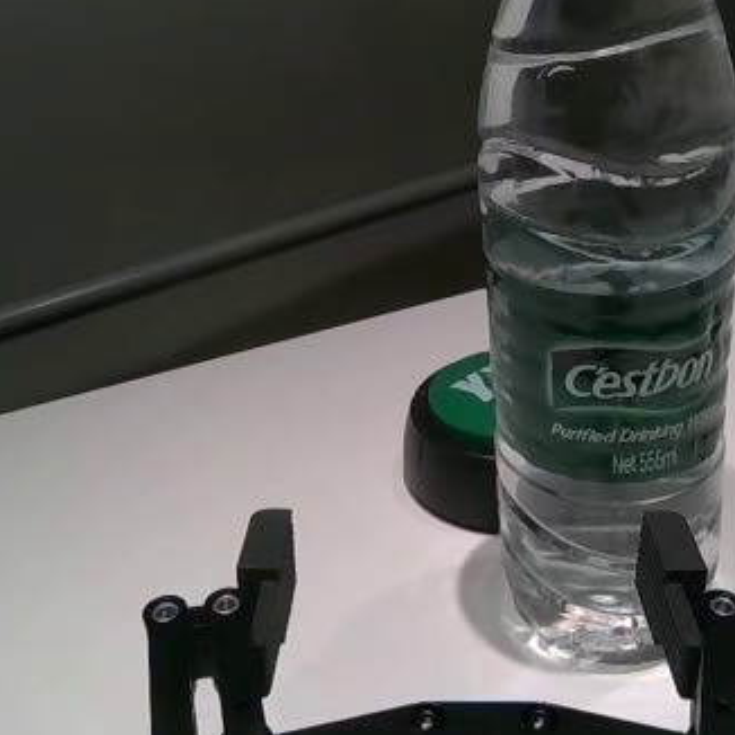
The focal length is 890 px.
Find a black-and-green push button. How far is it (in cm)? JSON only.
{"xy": [452, 411], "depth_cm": 33.5}
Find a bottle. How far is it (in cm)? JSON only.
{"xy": [612, 100], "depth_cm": 19.8}
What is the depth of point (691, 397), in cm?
22.8
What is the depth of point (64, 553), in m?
0.34
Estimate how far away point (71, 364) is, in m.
0.92
